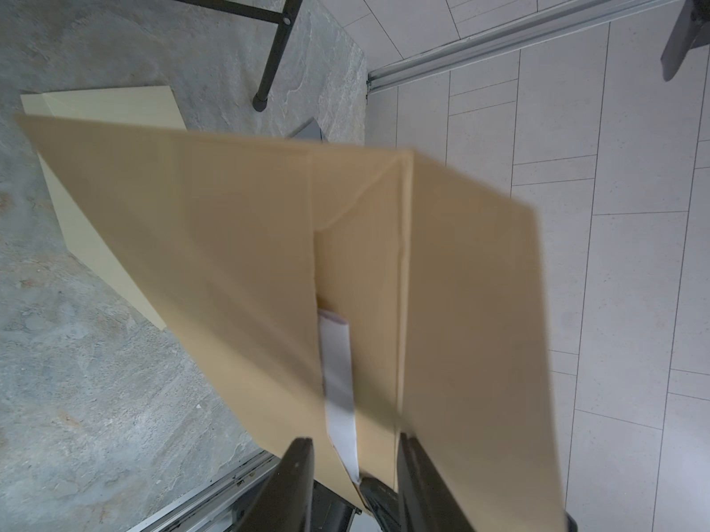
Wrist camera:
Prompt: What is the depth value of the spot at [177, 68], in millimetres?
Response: 344 millimetres

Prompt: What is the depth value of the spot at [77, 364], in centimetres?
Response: 27.7 centimetres

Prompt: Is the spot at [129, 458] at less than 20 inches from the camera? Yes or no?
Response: yes

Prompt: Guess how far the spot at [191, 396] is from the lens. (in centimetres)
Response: 36.9 centimetres

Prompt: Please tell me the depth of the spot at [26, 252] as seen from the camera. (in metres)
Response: 0.249 metres

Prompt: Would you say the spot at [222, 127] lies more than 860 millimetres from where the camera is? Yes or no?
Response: no

